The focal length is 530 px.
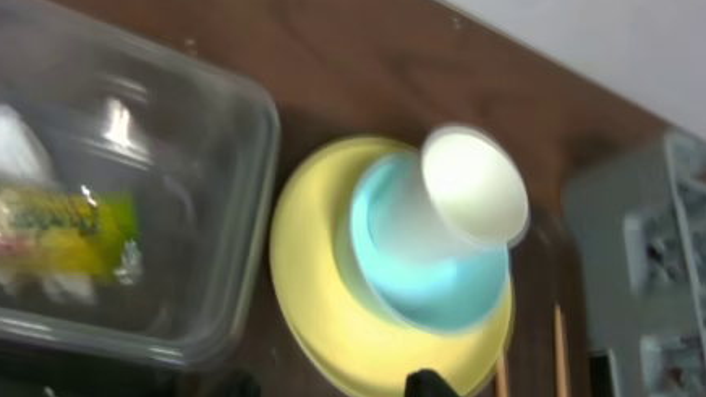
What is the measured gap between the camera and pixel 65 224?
0.240 metres

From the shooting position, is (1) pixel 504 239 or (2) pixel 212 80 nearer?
(2) pixel 212 80

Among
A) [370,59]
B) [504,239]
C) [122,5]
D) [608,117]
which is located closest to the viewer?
[504,239]

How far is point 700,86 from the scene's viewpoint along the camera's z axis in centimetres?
58.9

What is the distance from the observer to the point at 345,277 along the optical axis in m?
0.346

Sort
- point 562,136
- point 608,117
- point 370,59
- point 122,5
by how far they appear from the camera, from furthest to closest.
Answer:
point 608,117 > point 562,136 > point 370,59 > point 122,5

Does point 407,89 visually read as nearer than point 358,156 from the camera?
No

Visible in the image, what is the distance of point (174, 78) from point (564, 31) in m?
0.433

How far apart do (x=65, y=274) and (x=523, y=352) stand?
0.318 metres

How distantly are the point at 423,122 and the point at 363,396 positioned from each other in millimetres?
229

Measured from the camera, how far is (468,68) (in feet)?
1.644

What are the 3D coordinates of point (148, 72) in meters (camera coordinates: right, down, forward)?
(-0.098, -0.060, 0.248)

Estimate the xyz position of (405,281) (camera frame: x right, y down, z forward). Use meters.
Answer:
(0.034, 0.054, 0.346)

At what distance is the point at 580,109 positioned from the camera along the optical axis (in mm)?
556

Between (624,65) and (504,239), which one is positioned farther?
(624,65)

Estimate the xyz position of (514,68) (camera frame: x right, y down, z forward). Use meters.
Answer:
(0.160, -0.128, 0.532)

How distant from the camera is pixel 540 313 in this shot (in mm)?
420

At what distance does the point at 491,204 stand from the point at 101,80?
22.5 centimetres

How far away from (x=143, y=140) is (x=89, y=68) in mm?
63

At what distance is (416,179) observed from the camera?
30.0 centimetres

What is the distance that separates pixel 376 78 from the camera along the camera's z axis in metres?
0.441

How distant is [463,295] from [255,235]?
6.88 inches

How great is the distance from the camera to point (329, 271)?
35.1 cm
